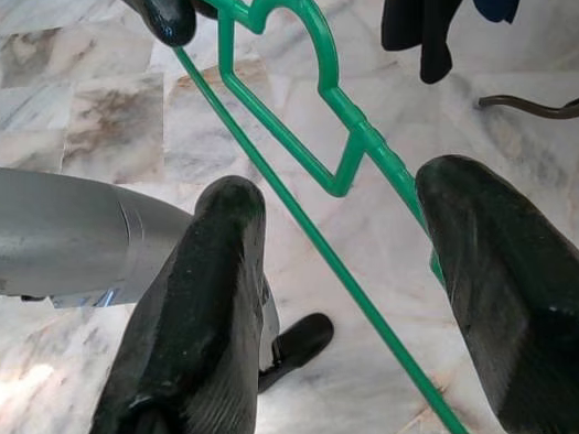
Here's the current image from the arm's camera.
- depth of the surface at <385, 262>: 0.77 m
- camera range to the surface at <72, 79>: 1.25 m
- shallower of the surface at <368, 230> and the surface at <245, 299>: the surface at <245, 299>
- proximity winner the surface at <158, 107> vs the surface at <355, 431>: the surface at <355, 431>
- lens-to-surface at <85, 111> distance: 1.18 m
- the surface at <245, 299> / the surface at <158, 107> distance: 1.13 m
